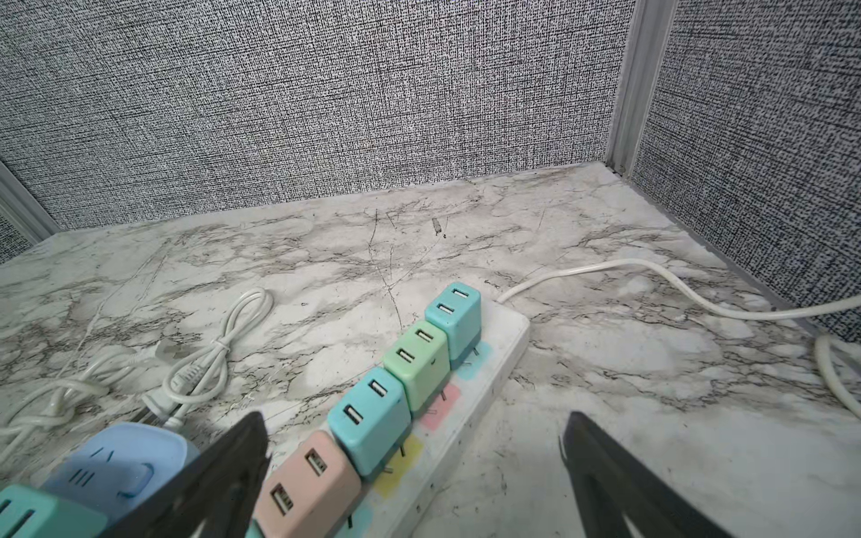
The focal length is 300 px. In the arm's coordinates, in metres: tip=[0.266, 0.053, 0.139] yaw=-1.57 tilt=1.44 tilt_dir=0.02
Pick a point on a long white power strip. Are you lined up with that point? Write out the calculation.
Long white power strip: pixel (494, 354)
Where the gripper would land if lowered vertically: below the picture
Offset right in the picture: about 0.042 m
Offset up in the picture: about 0.105 m
Picture right, in the arm's axes = (cos(yaw), sin(yaw)) = (cos(-1.57), sin(-1.57)) = (0.001, -1.000)
Picture up, in the arm's axes = (-sin(yaw), cos(yaw)) = (1.000, 0.001)
Move = offset right * picture right + offset up * picture up = 0.042 * (0.001, -1.000) + 0.105 * (1.000, 0.001) = (0.105, -0.042) m
New position = tip + move = (0.266, 0.053) + (0.105, -0.042) = (0.371, 0.011) m
Length of the move = sqrt(0.105^2 + (-0.042)^2) = 0.113 m
Lined up (within 0.02 m)? 0.113 >= 0.02, so no
